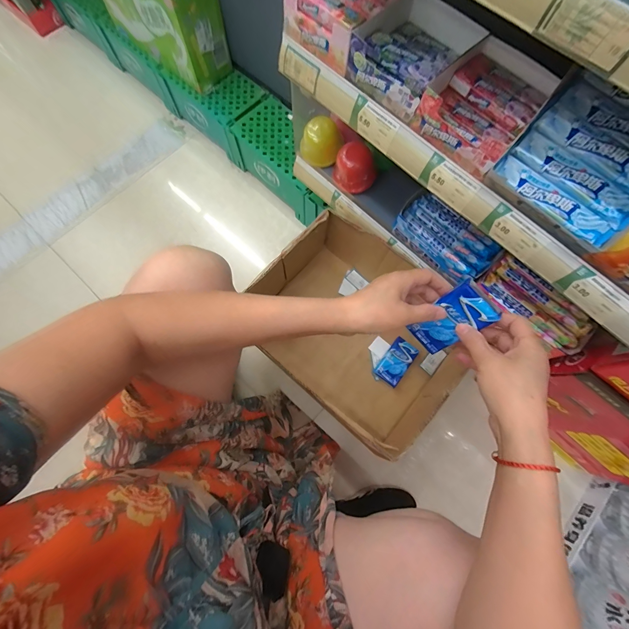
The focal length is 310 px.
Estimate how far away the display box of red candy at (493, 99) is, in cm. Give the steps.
Edges: (520, 52), (442, 153)
True span: about 14.9 cm
Span in the image = sqrt((520 - 442)^2 + (153 - 52)^2) = 128 px
Distance = focal length * true span / span in the image = 310 * 14.9 / 128 = 36.1 cm
